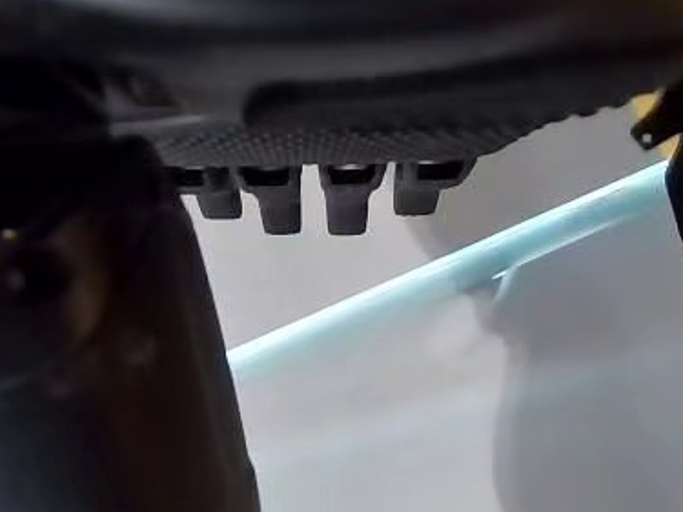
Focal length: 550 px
I need the actual distance from the point at (113, 19) to the point at (141, 190), not the on-screen one. Report lengths in centimeters.
approx. 1.7 cm
Can you tell how far the point at (445, 53) is from the camera in centimeters?
approx. 5.8 cm
Compare the depth of the point at (447, 110) and the point at (75, 436). Which is farther?
the point at (447, 110)
Distance from the point at (567, 10) to the point at (447, 110) in centimeters?
approx. 1.6 cm
Let me know the depth of the point at (141, 190). Report lengths in centimeters.
approx. 5.7 cm
